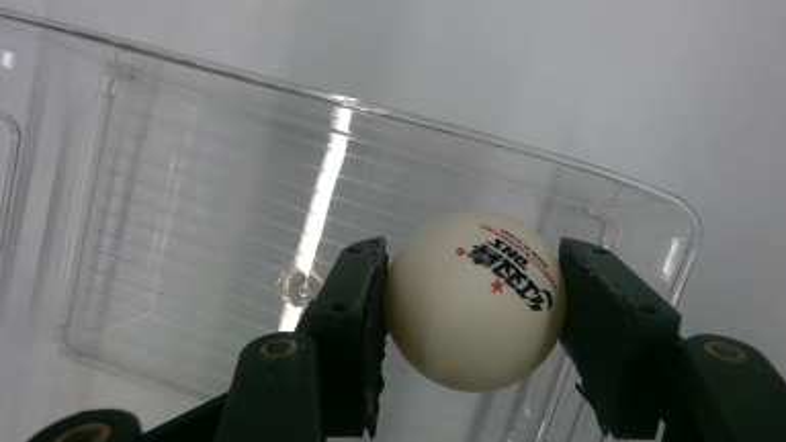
Q: Quick check: width of the white ping-pong ball, in cm?
A: 3.3 cm
Q: From this vantage point, how far off is the white ping-pong ball, in cm?
A: 7.2 cm
